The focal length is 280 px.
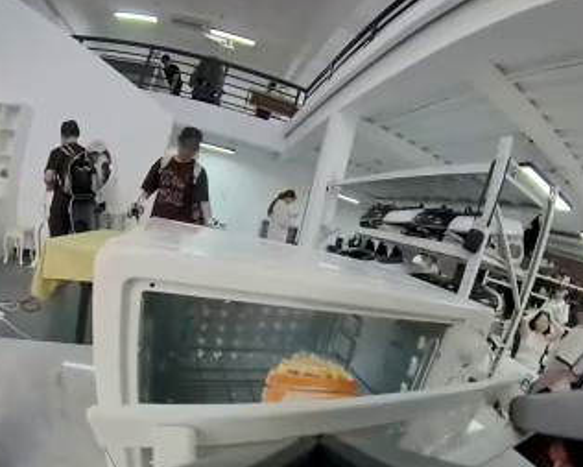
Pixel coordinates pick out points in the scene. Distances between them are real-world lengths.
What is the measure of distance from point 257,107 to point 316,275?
5.48m

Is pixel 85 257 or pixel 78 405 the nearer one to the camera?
pixel 78 405

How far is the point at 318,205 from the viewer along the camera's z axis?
311.4 cm

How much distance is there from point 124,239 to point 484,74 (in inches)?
100.09

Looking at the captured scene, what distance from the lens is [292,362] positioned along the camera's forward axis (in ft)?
0.91

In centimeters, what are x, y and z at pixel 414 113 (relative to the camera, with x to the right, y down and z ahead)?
(138.4, -144.9, 305.2)

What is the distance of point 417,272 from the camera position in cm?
174.9

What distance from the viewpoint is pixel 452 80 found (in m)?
1.96

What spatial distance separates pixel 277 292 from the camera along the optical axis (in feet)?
0.61

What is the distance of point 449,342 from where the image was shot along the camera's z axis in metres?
0.28

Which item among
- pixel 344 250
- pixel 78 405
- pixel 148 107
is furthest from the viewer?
pixel 148 107

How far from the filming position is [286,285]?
0.614 ft

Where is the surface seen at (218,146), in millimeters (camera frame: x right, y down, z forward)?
(-1348, -1639, 5199)

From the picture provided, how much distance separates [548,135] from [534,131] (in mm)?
236

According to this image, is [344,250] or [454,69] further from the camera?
[344,250]

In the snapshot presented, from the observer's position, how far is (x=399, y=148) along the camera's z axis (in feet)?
13.30

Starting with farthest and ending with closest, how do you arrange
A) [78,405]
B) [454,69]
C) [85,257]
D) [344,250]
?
1. [344,250]
2. [454,69]
3. [85,257]
4. [78,405]

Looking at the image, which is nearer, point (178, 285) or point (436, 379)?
point (178, 285)

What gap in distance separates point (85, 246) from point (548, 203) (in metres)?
2.57

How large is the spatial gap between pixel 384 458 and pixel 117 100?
3.99m

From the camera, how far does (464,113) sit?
2584 millimetres

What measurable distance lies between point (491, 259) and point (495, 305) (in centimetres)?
25.4

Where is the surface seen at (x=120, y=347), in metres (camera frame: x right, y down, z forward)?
(-0.108, 0.066, 0.149)
